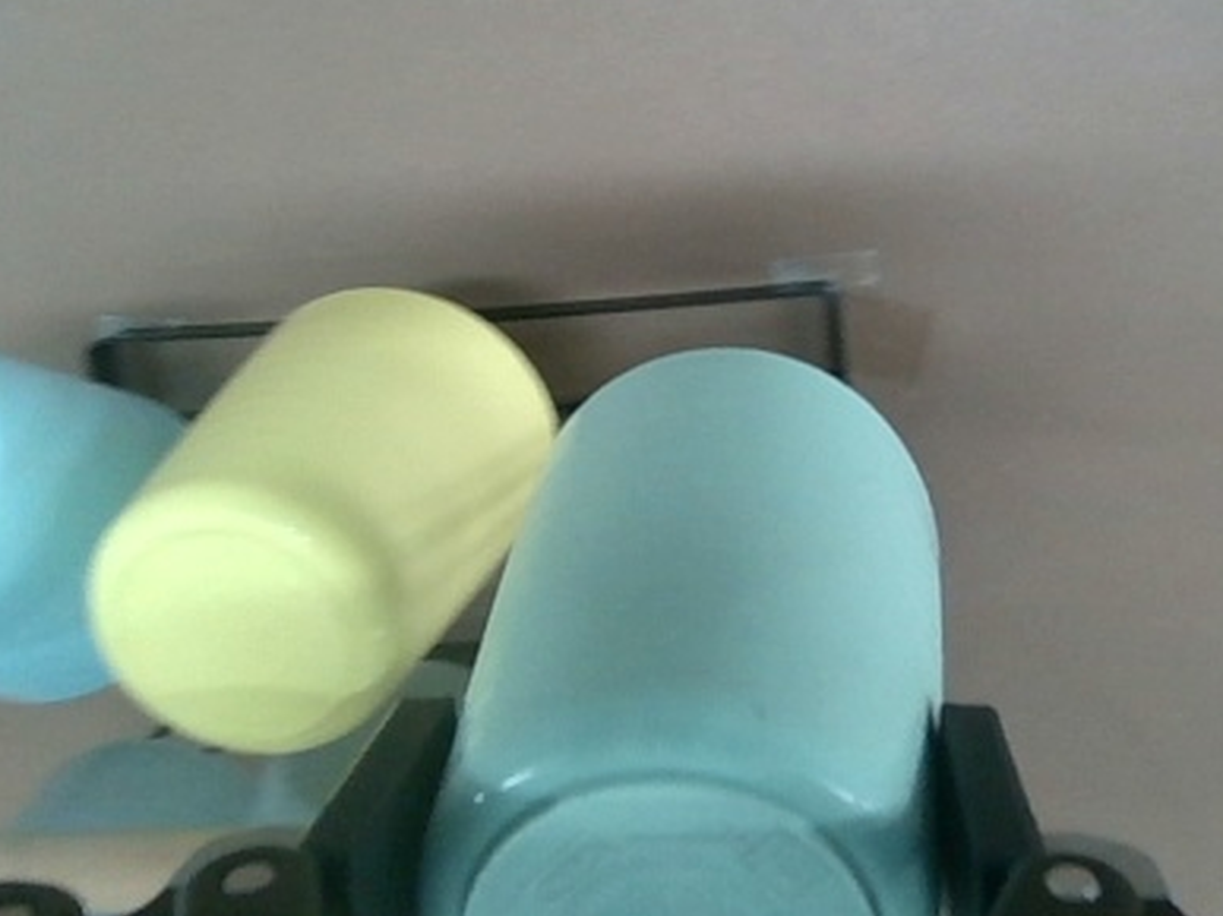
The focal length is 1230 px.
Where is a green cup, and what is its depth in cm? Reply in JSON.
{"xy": [684, 633], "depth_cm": 14.0}
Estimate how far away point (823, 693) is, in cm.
13.8
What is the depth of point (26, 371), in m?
0.26
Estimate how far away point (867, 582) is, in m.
0.16
